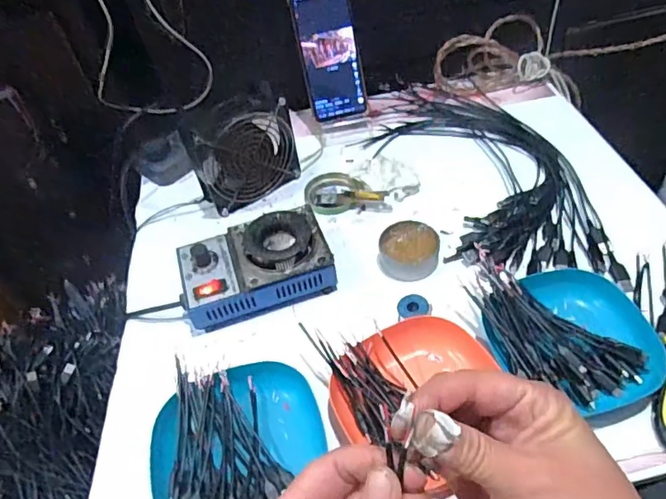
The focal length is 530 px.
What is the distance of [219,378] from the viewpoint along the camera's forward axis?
462 millimetres

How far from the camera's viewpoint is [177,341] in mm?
532

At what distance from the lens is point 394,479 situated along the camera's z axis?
226 mm

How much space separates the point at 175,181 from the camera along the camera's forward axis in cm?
70.8

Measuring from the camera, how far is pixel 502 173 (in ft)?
2.040

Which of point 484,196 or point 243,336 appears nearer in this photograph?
point 243,336

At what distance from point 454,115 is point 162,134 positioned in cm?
38.6

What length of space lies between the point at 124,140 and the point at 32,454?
0.440m

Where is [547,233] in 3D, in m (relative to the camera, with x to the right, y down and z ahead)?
(0.231, -0.018, 0.560)

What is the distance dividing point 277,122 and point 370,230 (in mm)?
167

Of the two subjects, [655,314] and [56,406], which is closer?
[655,314]

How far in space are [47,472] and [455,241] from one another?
2.049ft

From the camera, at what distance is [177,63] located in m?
0.675

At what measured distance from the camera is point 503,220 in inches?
22.70

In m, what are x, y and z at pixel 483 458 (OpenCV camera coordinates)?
(0.065, 0.090, 0.221)

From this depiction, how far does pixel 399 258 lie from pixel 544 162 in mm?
226

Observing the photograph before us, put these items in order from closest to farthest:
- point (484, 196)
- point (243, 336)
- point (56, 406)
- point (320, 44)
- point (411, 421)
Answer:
point (411, 421)
point (243, 336)
point (484, 196)
point (320, 44)
point (56, 406)

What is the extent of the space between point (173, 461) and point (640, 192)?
0.555 m

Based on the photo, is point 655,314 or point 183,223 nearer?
point 655,314

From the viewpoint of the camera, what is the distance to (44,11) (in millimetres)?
634

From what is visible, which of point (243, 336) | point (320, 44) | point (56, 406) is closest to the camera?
point (243, 336)

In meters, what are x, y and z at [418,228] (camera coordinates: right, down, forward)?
(0.091, -0.023, 0.559)

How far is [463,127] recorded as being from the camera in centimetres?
69.3
